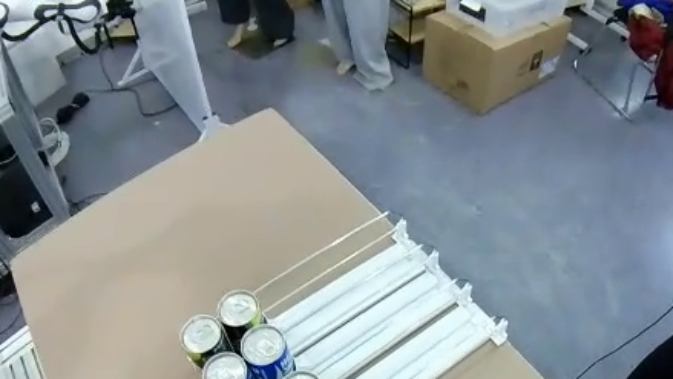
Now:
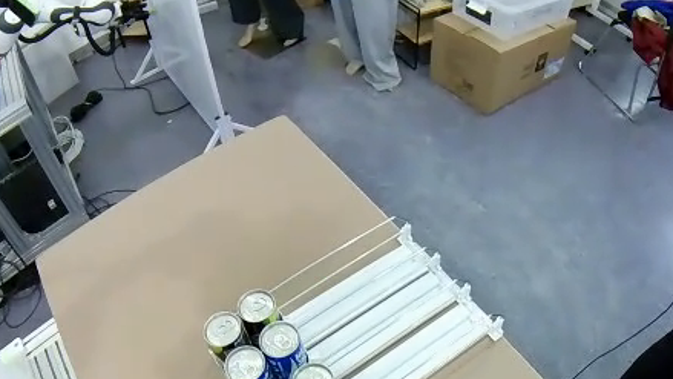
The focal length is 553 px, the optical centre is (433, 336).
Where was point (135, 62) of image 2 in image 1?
[123, 63]
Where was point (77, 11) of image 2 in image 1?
[61, 8]
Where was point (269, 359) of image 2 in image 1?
[251, 367]
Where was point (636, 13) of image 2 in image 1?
[633, 10]
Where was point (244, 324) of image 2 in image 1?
[225, 328]
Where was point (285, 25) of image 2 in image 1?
[275, 24]
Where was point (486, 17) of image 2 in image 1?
[480, 14]
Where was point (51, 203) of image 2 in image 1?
[34, 206]
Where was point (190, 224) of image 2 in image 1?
[171, 223]
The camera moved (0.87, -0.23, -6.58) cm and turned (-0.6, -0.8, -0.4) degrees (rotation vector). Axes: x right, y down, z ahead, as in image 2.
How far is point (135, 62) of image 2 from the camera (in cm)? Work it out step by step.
Same point in image 1: (123, 63)
Lens distortion: too large to triangulate
Estimated depth: about 252.0 cm
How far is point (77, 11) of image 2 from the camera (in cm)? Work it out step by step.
Same point in image 1: (61, 8)
Lens distortion: too large to triangulate
Estimated depth: about 135.5 cm
